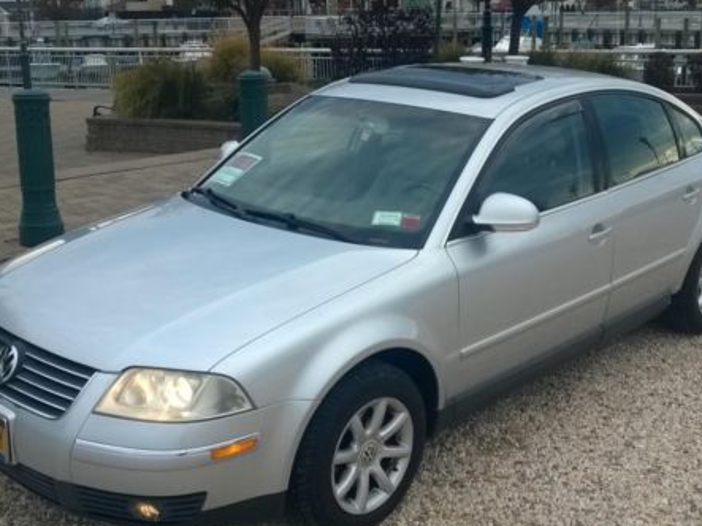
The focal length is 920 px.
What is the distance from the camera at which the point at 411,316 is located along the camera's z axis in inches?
132

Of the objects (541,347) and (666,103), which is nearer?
(541,347)

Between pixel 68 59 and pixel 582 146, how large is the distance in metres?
21.0

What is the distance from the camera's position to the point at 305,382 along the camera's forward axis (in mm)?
2989

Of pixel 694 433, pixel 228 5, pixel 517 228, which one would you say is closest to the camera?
pixel 517 228

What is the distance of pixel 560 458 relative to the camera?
3.94 meters

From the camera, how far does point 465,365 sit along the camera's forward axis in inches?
144

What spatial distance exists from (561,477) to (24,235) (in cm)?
492

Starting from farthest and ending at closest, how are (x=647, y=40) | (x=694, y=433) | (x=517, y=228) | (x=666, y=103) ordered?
(x=647, y=40)
(x=666, y=103)
(x=694, y=433)
(x=517, y=228)

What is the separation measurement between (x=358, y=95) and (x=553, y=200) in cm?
107

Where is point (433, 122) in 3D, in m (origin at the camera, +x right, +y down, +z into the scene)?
(0.37, -0.62, 4.06)

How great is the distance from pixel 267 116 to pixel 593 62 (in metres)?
7.18

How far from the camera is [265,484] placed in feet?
9.82

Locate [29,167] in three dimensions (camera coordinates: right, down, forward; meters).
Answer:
(-2.43, -0.73, 6.99)

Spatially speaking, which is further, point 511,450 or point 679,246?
point 679,246

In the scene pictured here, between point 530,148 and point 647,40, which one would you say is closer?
point 530,148

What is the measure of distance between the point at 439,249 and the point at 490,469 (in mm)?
998

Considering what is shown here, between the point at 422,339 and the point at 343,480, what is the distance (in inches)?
23.0

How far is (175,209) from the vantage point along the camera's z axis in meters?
4.18

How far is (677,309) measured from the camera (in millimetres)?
5193

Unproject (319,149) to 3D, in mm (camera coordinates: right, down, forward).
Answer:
(-145, -522, 4216)

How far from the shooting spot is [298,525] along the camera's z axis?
3.42m

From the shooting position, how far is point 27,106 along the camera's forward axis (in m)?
6.88
